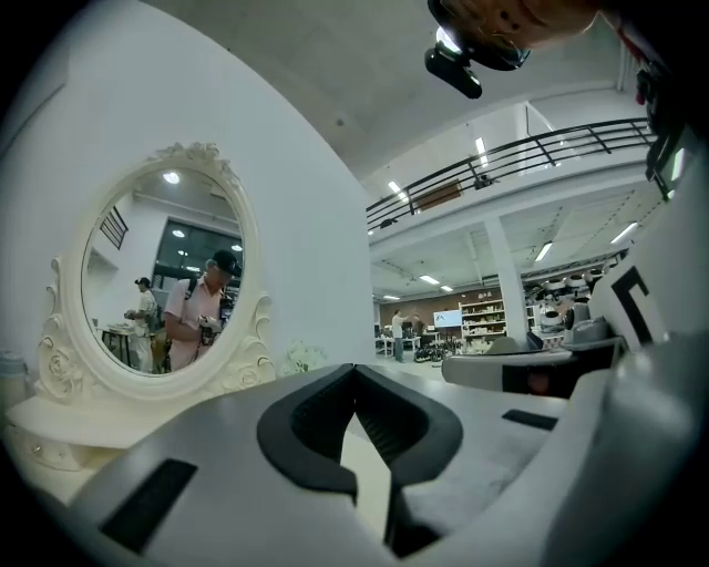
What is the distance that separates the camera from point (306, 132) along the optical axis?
0.76m

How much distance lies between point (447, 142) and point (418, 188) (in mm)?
1939

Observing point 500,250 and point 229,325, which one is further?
point 500,250

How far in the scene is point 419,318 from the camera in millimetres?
5490

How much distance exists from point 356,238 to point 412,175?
4.67m

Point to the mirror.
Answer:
(166, 276)

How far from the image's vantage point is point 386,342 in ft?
17.65

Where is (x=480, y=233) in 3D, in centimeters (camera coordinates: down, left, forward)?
(-87.4, -223.2, 246.1)

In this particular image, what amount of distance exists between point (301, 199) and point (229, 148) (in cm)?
34.4

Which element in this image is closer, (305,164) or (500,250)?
(305,164)

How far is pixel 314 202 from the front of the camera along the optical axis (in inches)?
27.99

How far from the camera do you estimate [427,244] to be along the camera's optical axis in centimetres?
288.3

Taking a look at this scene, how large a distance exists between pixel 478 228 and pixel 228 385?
3105 millimetres

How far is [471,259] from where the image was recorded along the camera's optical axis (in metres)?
3.65

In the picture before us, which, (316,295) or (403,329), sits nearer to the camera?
(316,295)

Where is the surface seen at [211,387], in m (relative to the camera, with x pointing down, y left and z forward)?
(0.256, 0.347, 0.293)

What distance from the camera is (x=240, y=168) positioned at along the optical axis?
0.44m

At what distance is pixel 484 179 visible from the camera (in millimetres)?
2098
